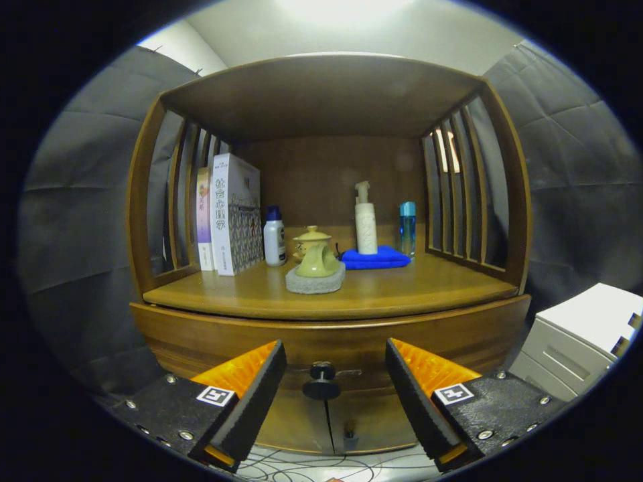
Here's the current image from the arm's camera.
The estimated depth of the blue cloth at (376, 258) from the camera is 39.2 cm.
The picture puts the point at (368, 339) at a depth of 19.1 cm.
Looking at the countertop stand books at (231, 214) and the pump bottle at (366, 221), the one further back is the pump bottle.
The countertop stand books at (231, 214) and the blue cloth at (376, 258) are 27.7 cm apart.
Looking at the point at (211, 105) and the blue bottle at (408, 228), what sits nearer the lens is the point at (211, 105).
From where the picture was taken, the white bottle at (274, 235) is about 43.0 cm away.
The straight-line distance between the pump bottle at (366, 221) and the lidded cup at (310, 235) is 12.6 cm.
